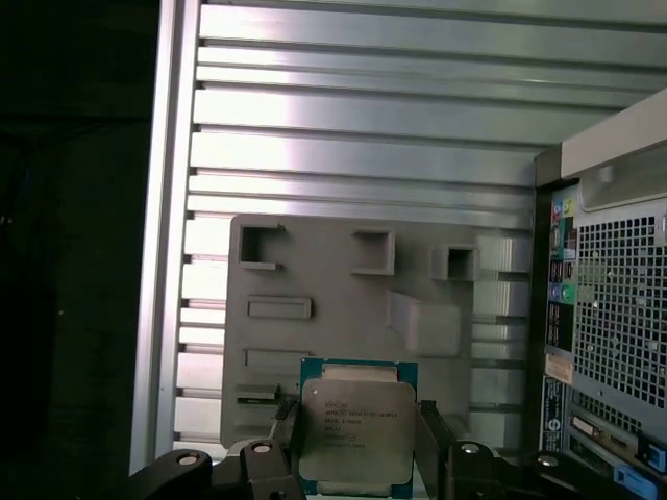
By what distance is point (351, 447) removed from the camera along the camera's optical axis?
0.502ft

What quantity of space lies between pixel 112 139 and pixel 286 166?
1057 millimetres

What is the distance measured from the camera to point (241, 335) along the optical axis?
0.362 m

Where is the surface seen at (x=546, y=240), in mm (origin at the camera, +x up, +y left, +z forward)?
(13, -185, 355)

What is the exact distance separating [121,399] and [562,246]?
1.241 m

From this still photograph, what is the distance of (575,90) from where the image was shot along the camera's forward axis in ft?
1.235

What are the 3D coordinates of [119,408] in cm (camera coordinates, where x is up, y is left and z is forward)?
(-44.4, 61.7, 118.6)

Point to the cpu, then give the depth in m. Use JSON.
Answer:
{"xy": [356, 425], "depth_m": 0.153}

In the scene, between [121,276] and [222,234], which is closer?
[222,234]

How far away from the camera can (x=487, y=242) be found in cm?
37.4

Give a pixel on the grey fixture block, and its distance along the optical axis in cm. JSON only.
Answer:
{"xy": [344, 302], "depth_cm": 36.5}

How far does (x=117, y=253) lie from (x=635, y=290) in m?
1.249

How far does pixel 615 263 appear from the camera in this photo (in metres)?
0.277

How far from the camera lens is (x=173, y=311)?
37.0 centimetres

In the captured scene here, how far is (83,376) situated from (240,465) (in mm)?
1322

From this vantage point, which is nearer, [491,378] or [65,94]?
[491,378]

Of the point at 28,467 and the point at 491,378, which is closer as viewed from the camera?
the point at 491,378

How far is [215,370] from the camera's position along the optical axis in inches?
14.51

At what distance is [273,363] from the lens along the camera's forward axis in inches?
13.88
